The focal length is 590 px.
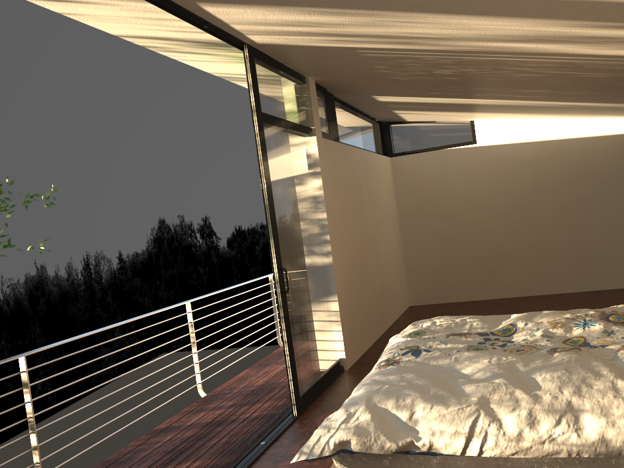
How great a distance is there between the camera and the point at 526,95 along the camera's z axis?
5455 mm

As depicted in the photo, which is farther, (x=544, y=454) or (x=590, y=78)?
(x=590, y=78)

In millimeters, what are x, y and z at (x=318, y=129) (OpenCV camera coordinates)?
(56, -878, 4949)

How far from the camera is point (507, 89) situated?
5.15 m

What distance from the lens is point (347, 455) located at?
2168 mm

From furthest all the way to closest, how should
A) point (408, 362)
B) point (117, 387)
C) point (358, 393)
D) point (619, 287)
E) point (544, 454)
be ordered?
point (117, 387)
point (619, 287)
point (408, 362)
point (358, 393)
point (544, 454)

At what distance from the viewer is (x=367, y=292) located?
19.0 ft

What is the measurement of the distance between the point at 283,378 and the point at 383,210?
2697 millimetres

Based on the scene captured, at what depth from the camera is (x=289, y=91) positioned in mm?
4511

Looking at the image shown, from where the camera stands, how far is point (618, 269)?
22.4 ft

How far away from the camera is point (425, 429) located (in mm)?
2053

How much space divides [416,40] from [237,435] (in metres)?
2.71

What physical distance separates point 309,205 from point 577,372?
2.83 meters

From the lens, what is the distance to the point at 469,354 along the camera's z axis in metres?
2.56

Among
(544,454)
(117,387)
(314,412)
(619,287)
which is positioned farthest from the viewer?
(117,387)

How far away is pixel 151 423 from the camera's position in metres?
28.1

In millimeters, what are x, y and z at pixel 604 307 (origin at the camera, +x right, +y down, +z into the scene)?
(3042, 761, 5938)

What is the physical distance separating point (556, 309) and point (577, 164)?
1883 mm

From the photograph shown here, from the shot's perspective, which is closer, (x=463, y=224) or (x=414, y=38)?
(x=414, y=38)

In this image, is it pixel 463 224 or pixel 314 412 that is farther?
pixel 463 224

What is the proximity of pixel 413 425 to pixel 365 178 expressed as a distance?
172 inches

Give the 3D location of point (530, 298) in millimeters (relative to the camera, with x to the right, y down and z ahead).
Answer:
(2669, 787, 7019)

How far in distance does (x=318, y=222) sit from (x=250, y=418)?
1611 mm
